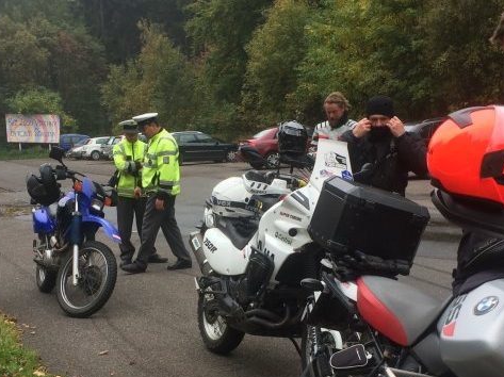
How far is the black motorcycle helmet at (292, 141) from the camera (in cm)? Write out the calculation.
Endpoints: (292, 120), (292, 161)
Actual size ≈ 28.2 cm
Size in pixels = 161 − 120 = 41 px
Focal length ≈ 760 px
Distance = focal length × actual size ÷ size in pixels = 760 × 28.2 ÷ 41 = 522.7 cm
